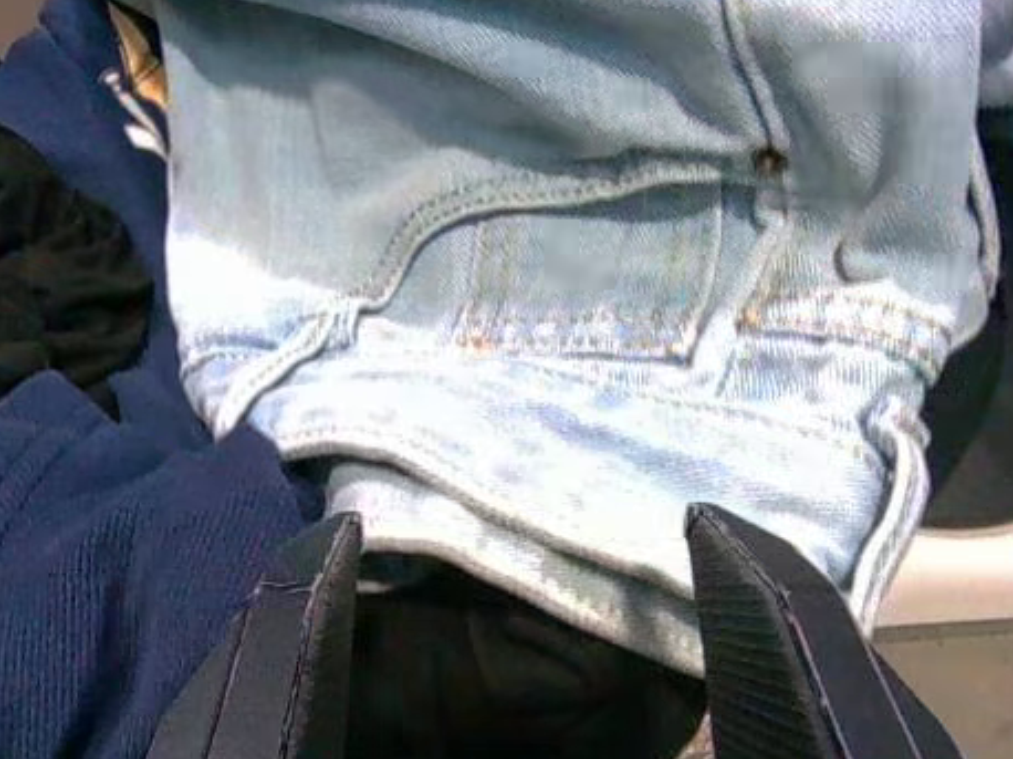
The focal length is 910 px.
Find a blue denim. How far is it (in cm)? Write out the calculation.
Position in the image: (582, 226)
Endpoints: (173, 286), (989, 286)
Apparent span = 989 − 173 = 816 px
Physical span ≈ 18.2 cm
Distance = focal length × physical span ÷ apparent span = 910 × 18.2 ÷ 816 = 20.3 cm
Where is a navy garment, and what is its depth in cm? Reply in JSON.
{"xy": [65, 558], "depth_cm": 13.6}
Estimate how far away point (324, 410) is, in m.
0.17
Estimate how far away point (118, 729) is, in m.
0.13
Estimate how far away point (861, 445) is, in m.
0.15
